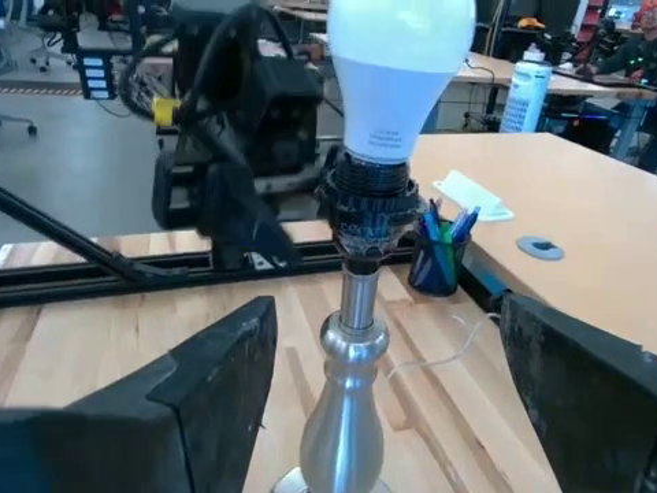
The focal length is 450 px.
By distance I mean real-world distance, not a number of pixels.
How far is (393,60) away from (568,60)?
13.141ft

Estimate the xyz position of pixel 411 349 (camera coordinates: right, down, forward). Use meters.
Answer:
(0.112, 0.139, 0.594)

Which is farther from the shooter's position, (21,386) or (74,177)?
(74,177)

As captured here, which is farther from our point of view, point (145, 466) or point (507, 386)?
point (507, 386)

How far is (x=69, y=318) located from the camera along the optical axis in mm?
613

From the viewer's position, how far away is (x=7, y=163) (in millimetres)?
2828

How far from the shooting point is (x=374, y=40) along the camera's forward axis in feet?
0.51

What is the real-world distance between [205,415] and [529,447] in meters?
0.50

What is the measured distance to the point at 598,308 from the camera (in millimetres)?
588

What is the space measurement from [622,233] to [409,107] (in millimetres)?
821

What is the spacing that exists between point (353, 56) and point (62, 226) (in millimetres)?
568

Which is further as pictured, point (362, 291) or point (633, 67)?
point (633, 67)

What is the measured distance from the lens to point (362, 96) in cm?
17.2

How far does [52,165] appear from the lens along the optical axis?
2860 millimetres

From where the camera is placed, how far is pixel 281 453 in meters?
0.45

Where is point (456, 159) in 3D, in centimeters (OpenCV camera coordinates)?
(32.5, -22.1, 110.8)

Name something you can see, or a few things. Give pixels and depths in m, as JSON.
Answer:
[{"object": "dark socket", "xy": [368, 206], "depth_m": 0.192}]

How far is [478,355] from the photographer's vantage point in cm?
59.0
